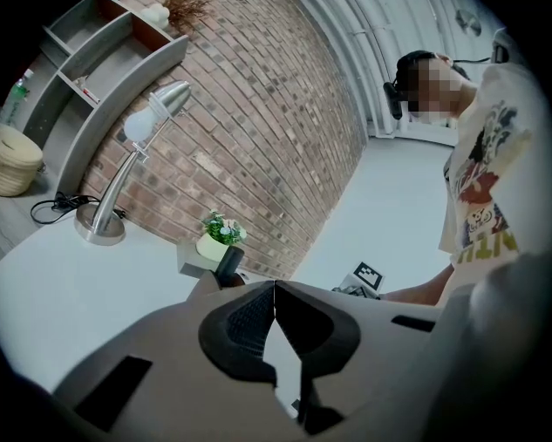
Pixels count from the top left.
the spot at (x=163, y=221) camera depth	0.414 m
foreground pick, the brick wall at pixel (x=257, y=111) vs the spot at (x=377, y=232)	The brick wall at pixel (x=257, y=111)
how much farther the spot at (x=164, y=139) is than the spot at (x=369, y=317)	0.276 m
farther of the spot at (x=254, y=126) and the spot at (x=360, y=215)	The spot at (x=360, y=215)
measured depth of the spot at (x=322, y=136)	0.793 m
